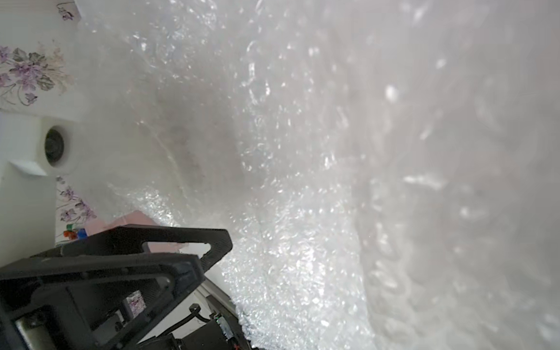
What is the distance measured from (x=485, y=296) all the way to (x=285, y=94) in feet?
0.358

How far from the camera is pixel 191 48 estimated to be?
22.3 centimetres

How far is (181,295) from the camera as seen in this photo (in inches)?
7.06

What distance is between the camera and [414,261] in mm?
113

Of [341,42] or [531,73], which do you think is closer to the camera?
[531,73]

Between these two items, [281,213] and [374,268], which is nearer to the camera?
[374,268]

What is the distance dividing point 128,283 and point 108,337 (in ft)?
0.086

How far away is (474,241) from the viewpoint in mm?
87

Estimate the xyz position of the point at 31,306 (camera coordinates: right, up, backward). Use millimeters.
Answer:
(-106, -55, -166)

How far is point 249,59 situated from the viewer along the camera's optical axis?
0.166 metres

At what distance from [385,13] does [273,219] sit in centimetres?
14.0

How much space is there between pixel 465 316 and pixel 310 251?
0.094 metres

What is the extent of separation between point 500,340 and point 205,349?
44.7 cm

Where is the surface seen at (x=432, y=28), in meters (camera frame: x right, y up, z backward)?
(0.039, 0.035, -0.079)

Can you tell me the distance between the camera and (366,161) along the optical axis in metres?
0.117

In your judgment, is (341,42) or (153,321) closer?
(341,42)

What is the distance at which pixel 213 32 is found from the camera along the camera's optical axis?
0.621 ft

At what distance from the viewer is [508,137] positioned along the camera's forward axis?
0.230 ft

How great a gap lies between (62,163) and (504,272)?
0.234 meters

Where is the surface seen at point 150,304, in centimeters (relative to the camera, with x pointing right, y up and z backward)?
(-6.4, -6.3, -18.0)

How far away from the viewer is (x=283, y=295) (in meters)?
0.244

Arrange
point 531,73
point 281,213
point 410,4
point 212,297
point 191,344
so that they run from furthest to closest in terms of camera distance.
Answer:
1. point 212,297
2. point 191,344
3. point 281,213
4. point 410,4
5. point 531,73

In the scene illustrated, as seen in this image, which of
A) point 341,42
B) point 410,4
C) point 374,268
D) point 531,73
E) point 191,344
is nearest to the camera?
point 531,73
